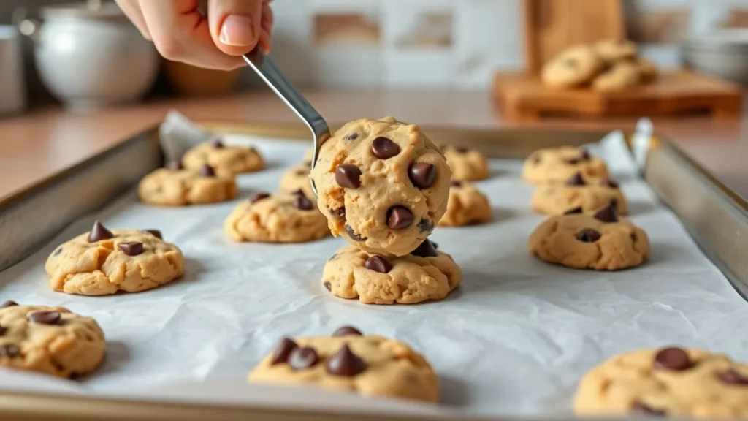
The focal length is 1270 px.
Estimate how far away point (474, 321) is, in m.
0.460
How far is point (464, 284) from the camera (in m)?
0.499
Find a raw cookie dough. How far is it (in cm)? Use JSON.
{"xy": [350, 365], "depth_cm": 39.3}
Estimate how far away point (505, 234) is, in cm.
56.8
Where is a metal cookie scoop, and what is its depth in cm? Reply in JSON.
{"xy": [291, 99], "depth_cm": 48.7}
